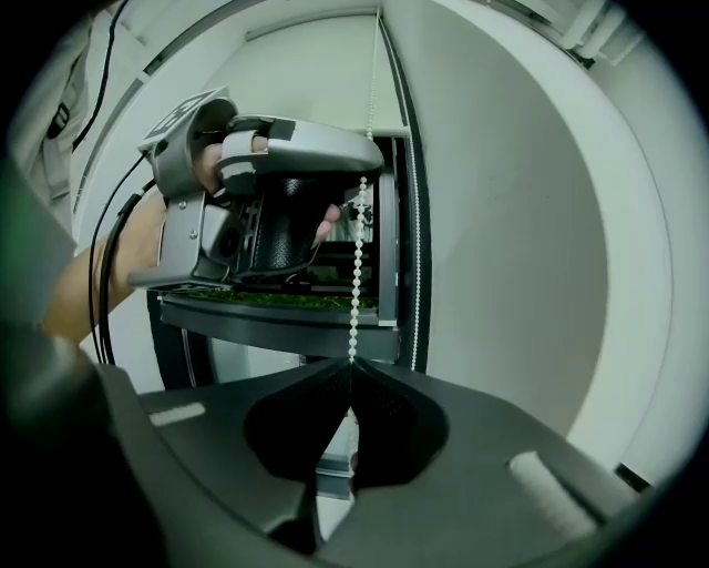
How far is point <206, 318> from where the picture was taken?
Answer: 329 mm
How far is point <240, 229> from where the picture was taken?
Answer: 108 mm
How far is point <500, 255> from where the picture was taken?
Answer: 106 mm
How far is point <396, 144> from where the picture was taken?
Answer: 305 mm
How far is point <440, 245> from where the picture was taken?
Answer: 226 mm
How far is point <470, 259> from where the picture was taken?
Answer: 151 mm
